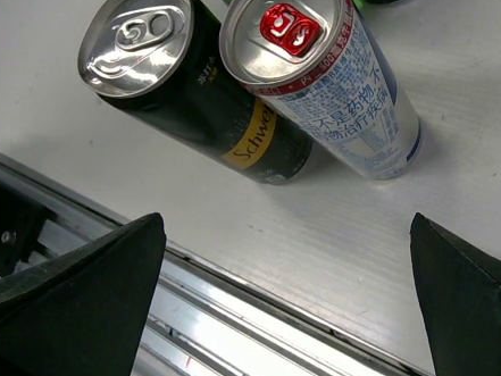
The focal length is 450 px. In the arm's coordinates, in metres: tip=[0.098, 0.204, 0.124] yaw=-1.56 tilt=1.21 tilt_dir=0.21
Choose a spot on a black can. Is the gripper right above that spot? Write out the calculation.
Black can: at (201, 95)
Going straight down, the gripper lands at: (395, 260)
Error right in the picture: about -0.047 m
Error up in the picture: about 0.062 m
Picture right, in the arm's axes = (cos(yaw), sin(yaw)) = (cos(-1.56), sin(-1.56)) = (0.011, -1.000)
Picture up, in the arm's axes = (-sin(yaw), cos(yaw)) = (1.000, 0.011)
Move = error right * picture right + error up * picture up = -0.047 * (0.011, -1.000) + 0.062 * (1.000, 0.011) = (0.061, 0.048) m
Target = tip + move = (0.098, 0.204) + (0.061, 0.048) = (0.159, 0.252) m
Distance to move = sqrt(0.061^2 + 0.048^2) = 0.078 m
Lined up (within 0.02 m)? 0.078 >= 0.02, so no
